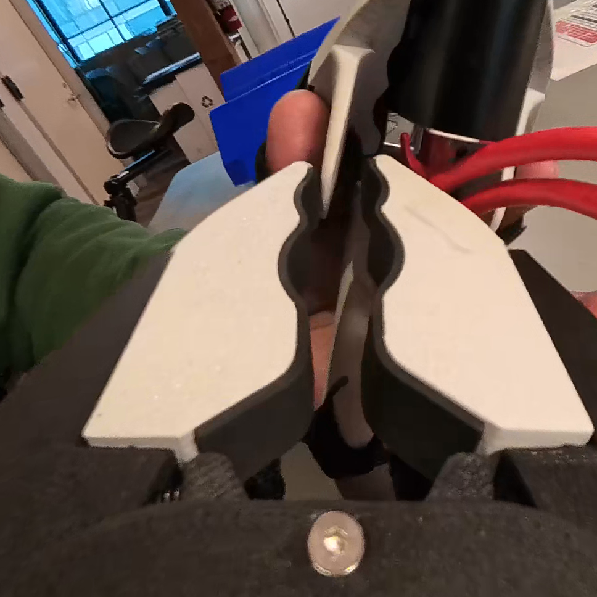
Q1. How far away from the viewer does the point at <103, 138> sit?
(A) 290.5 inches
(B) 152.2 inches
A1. (B)

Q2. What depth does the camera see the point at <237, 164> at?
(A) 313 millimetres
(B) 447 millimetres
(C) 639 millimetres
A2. (B)

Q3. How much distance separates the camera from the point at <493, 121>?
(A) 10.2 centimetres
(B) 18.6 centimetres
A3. (A)

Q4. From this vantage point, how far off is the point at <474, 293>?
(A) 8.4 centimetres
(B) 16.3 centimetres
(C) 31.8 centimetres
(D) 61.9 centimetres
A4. (A)

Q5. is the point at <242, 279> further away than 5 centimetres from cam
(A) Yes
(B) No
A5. (A)

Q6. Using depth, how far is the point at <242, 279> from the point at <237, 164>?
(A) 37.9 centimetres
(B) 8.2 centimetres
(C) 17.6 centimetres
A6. (A)

